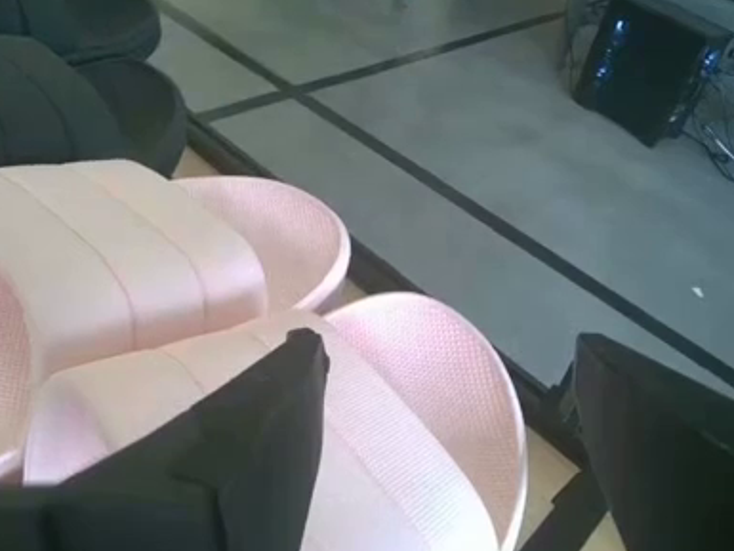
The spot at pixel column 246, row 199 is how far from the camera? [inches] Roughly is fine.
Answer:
Roughly 10 in
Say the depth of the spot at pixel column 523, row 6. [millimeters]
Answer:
Roughly 3576 mm
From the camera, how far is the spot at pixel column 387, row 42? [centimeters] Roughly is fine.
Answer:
Roughly 290 cm
